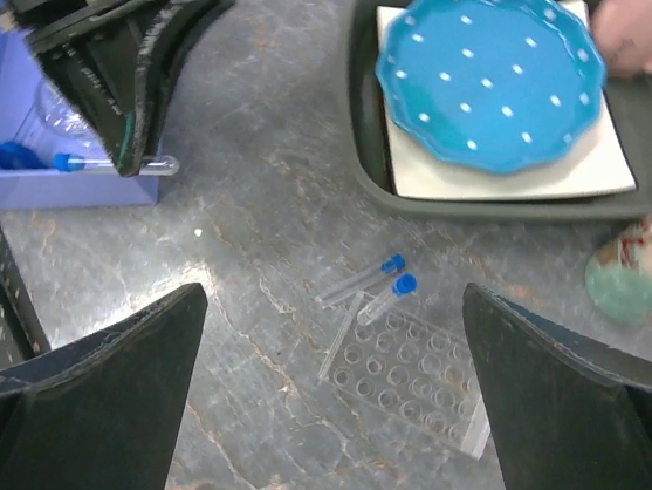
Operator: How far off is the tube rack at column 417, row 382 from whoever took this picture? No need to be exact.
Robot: Approximately 15 inches
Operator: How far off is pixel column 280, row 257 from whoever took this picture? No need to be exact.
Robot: Approximately 16 inches
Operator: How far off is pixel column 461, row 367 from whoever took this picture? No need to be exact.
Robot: Approximately 15 inches
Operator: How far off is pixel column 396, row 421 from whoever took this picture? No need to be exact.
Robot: Approximately 14 inches
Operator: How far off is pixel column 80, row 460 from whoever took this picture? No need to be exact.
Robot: Approximately 3 inches
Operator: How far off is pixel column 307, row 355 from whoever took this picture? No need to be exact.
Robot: Approximately 15 inches
